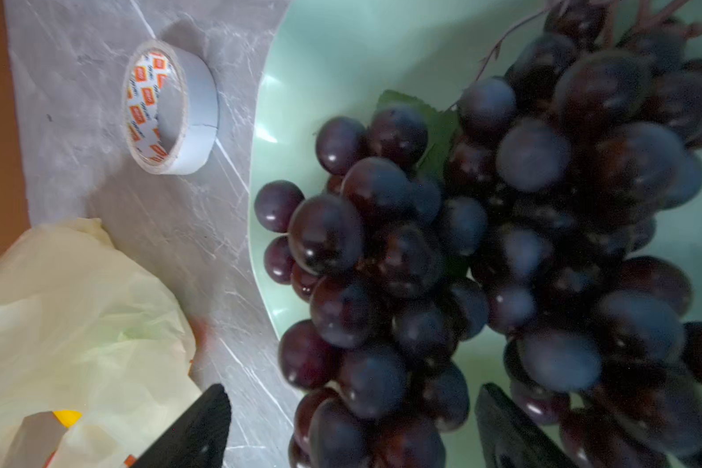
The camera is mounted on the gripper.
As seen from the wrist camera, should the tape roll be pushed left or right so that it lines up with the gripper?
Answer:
Right.
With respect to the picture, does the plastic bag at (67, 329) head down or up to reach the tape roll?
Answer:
Up.
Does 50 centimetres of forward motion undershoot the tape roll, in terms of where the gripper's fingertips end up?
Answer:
No.
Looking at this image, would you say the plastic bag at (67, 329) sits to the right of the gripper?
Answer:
No.
